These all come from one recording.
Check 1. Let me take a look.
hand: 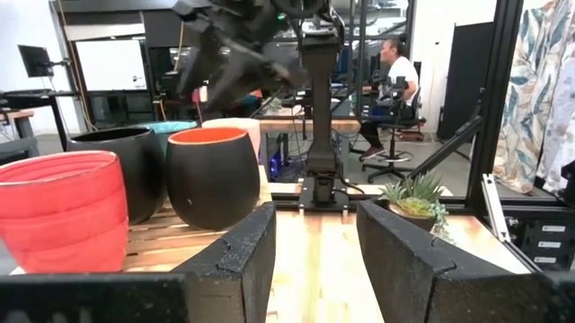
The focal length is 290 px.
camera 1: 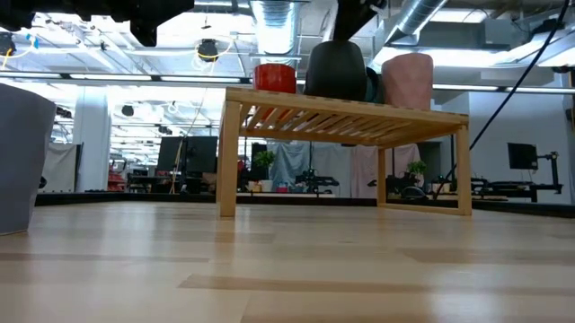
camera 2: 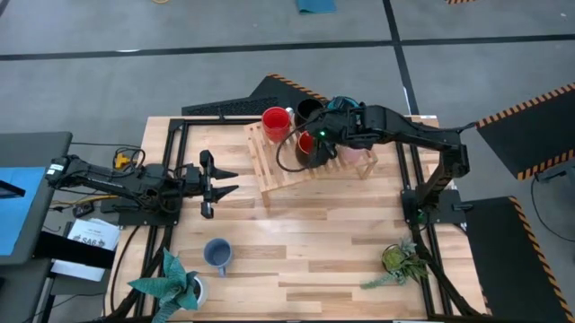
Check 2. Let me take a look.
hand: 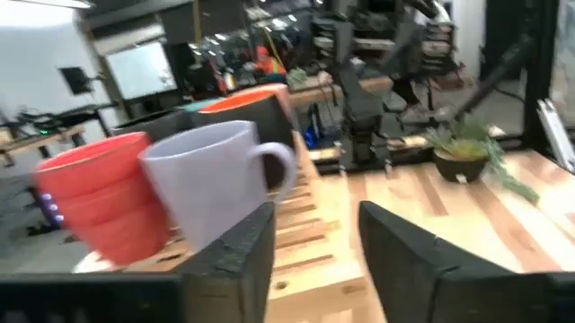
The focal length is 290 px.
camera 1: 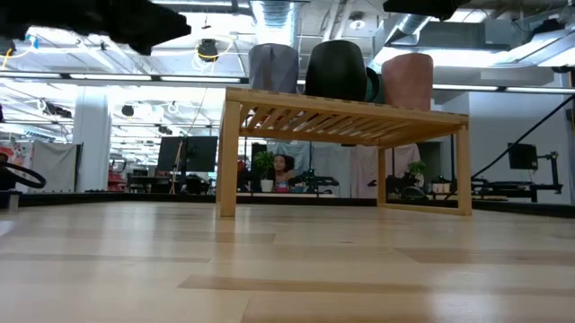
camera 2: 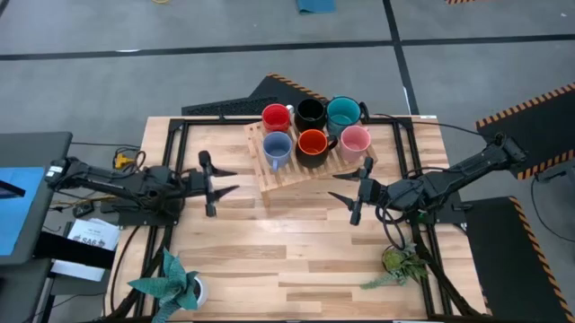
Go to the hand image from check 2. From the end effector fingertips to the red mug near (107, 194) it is 193 mm.
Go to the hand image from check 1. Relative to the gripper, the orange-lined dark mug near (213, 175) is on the left.
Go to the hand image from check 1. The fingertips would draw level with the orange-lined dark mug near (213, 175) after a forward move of 191 mm.
